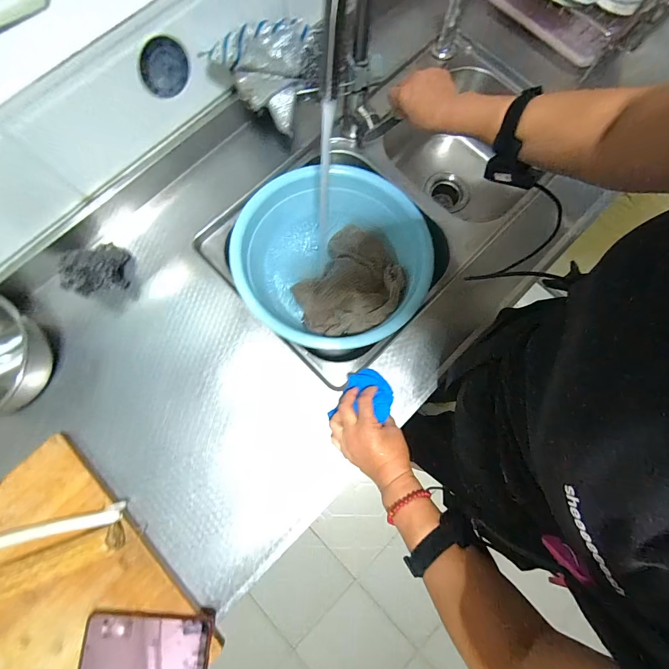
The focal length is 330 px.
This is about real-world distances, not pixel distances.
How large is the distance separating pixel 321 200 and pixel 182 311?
34.1 cm

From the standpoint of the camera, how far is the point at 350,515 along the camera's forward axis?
3.885ft

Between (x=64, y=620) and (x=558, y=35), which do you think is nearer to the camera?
(x=64, y=620)

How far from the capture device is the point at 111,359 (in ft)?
1.761

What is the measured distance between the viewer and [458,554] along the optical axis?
0.334 meters

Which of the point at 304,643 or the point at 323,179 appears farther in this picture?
the point at 304,643

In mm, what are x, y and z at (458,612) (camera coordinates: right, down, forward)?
(114, 255, 301)

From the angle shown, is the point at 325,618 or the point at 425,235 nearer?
the point at 425,235

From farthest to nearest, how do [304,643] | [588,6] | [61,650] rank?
1. [304,643]
2. [588,6]
3. [61,650]

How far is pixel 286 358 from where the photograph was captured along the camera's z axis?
2.125 feet

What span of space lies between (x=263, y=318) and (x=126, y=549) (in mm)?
383

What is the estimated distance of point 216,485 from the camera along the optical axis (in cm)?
49.8

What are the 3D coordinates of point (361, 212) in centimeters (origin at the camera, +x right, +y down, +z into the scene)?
(5.4, -24.6, 66.5)

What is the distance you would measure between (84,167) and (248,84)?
0.906 ft

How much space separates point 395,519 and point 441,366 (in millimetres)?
244

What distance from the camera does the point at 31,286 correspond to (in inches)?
21.65

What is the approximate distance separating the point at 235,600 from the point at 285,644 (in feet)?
2.988

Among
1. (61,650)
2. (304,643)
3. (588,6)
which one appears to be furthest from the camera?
(304,643)

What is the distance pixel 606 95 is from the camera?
32.2 centimetres

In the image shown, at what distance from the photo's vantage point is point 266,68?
490 millimetres

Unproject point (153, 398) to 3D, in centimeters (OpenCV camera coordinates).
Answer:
(-28.6, 10.1, 52.0)

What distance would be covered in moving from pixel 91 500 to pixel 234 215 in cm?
49.8

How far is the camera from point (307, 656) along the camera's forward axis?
1.089 metres
